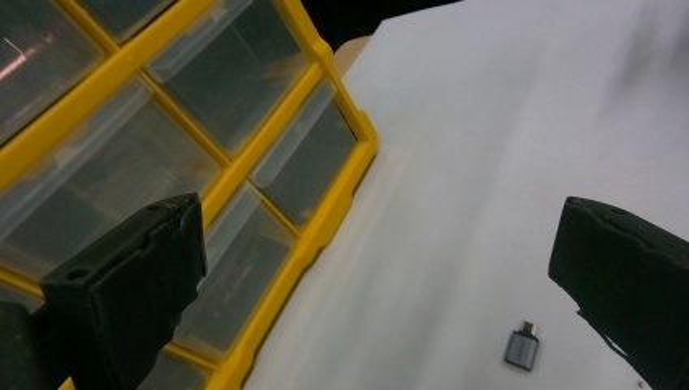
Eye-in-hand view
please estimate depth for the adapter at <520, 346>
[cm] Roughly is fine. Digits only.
20
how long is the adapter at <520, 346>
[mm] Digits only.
26
